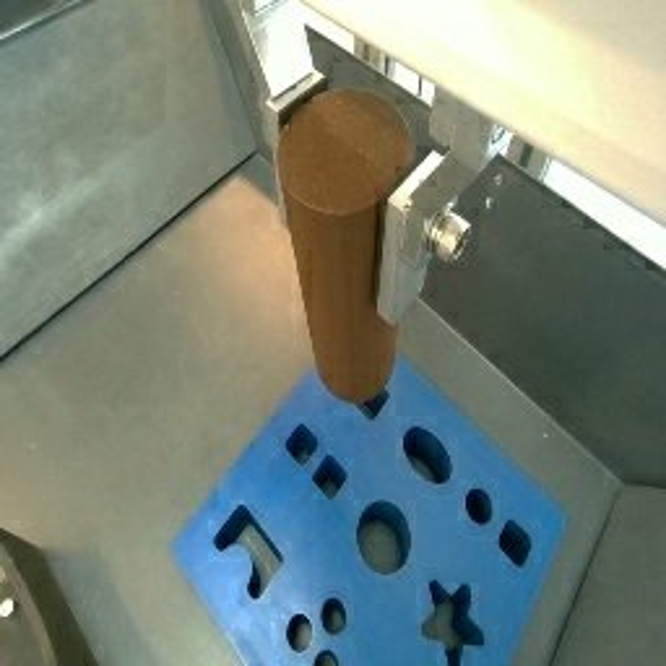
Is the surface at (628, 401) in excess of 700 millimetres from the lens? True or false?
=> False
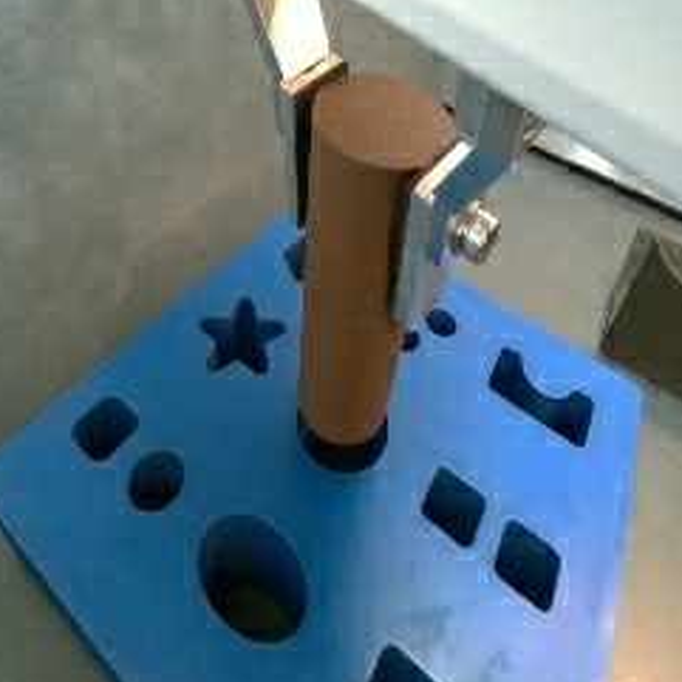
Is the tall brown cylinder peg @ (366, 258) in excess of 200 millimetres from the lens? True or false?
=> False
